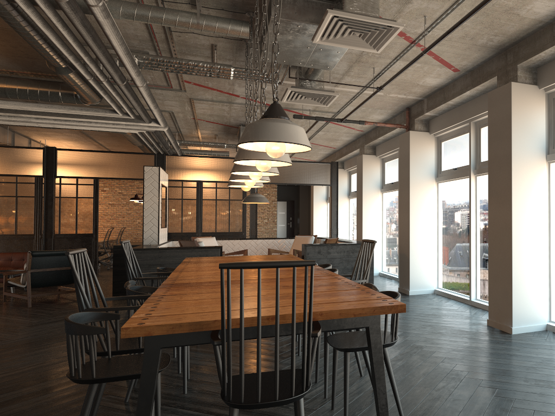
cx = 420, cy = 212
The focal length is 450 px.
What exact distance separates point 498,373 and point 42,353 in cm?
407

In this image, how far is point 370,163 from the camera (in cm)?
998

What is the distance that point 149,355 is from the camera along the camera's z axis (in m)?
1.92

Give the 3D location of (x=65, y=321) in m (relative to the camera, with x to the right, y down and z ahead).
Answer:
(-1.64, 0.51, 2.09)

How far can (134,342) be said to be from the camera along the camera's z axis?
270 centimetres

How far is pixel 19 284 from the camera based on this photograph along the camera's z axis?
658 cm

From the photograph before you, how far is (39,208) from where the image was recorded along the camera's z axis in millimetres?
9999

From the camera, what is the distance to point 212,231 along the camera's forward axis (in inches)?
450

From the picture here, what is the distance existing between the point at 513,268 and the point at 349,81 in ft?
11.1

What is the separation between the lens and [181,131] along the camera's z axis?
951 cm

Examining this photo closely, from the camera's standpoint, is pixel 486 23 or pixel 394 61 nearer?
pixel 486 23

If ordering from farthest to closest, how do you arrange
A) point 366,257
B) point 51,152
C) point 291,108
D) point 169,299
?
point 51,152 → point 291,108 → point 366,257 → point 169,299

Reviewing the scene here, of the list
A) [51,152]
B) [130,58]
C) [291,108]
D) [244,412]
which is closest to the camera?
[244,412]

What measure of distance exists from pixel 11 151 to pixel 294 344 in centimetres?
1068

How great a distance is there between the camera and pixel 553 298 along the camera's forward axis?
4959 millimetres

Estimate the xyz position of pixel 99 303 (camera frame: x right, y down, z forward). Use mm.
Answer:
(-4719, 1335, 6644)

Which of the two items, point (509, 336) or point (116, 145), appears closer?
point (509, 336)

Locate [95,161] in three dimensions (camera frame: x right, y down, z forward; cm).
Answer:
(-691, -108, 959)

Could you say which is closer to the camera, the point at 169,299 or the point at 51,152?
the point at 169,299

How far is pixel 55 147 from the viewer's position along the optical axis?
9274 mm

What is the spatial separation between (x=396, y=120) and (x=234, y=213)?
5.83m

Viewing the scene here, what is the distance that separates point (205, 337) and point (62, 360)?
2911 millimetres

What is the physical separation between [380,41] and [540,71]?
6.51ft
